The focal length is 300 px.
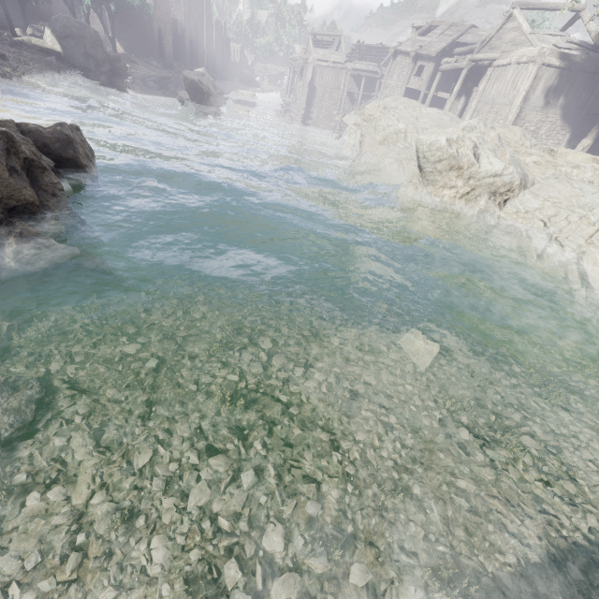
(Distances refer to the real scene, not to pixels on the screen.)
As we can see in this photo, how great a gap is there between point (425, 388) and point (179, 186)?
1019 cm

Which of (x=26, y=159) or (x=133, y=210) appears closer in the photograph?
(x=26, y=159)

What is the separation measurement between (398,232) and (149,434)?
9863 millimetres

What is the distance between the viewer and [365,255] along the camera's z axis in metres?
9.11

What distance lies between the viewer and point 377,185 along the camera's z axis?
13.3 m

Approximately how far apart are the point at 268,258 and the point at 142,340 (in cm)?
359

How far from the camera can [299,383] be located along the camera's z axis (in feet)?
14.6

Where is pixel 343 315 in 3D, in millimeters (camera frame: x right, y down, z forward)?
(874, 322, 5891)

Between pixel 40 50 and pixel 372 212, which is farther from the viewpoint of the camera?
pixel 40 50

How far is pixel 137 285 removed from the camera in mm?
5852

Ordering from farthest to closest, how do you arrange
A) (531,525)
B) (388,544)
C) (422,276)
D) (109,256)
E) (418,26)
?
(418,26) → (422,276) → (109,256) → (531,525) → (388,544)

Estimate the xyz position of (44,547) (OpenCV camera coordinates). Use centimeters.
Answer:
(-230, 224, 270)

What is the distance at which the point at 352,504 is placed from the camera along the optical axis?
326cm

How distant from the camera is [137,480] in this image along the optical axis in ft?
10.5

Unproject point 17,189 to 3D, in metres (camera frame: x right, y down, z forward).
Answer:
(-4.21, -1.64, 4.46)

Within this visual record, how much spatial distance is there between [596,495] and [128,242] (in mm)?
9232

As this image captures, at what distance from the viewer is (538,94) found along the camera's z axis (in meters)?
20.4

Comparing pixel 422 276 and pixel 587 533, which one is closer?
pixel 587 533

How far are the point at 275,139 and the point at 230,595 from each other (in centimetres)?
2625

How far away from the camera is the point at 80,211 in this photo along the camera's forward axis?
707 cm

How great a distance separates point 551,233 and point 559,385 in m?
5.79

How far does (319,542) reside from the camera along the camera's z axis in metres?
2.82

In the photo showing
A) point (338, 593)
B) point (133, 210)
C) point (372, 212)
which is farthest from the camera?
point (372, 212)
